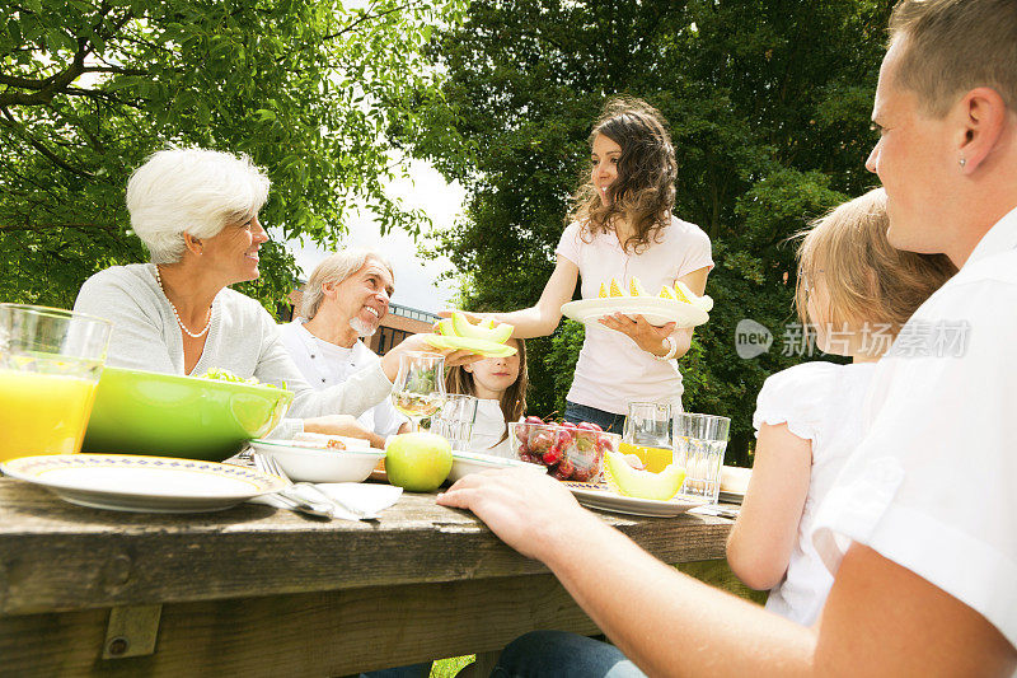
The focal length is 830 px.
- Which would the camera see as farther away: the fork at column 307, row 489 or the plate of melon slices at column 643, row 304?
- the plate of melon slices
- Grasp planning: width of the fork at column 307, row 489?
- about 2.3 cm
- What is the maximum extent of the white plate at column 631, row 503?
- about 22.4 cm
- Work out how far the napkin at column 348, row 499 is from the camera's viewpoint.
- about 99.9 cm
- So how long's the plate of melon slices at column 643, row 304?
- about 39.3 cm
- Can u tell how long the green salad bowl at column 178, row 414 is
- about 26.6 cm
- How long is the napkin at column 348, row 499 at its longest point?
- about 18.7 cm
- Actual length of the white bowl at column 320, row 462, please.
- about 16.6 cm
